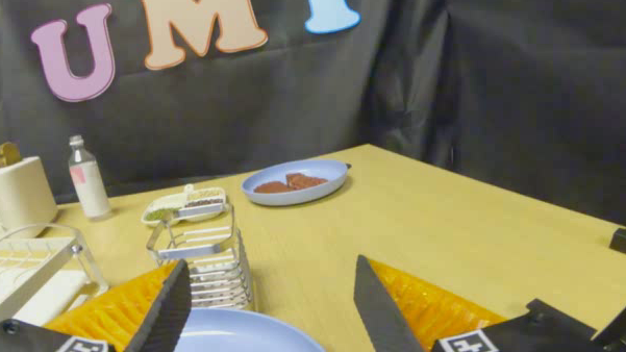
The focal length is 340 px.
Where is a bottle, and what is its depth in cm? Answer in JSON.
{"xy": [86, 179], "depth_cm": 59.8}
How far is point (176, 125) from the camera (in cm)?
94.6
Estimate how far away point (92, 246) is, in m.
0.460
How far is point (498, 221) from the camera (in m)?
0.330
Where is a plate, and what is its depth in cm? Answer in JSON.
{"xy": [327, 169], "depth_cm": 63.4}
